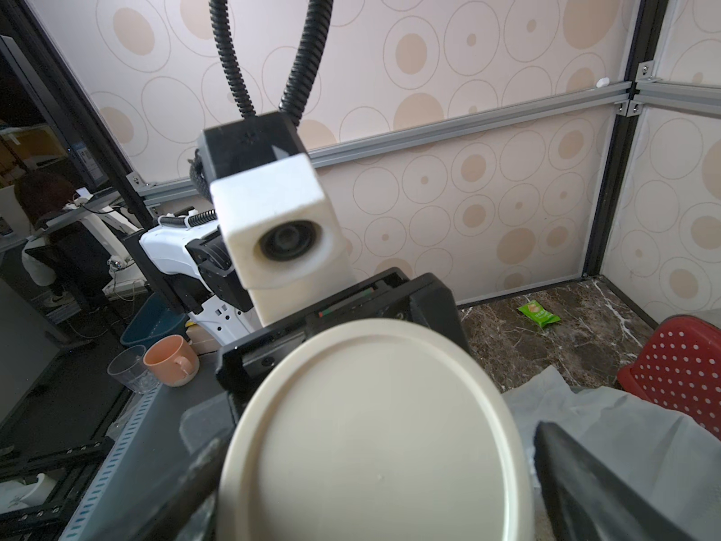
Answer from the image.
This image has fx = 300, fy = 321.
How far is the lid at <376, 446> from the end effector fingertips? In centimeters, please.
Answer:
~1.2 centimeters.
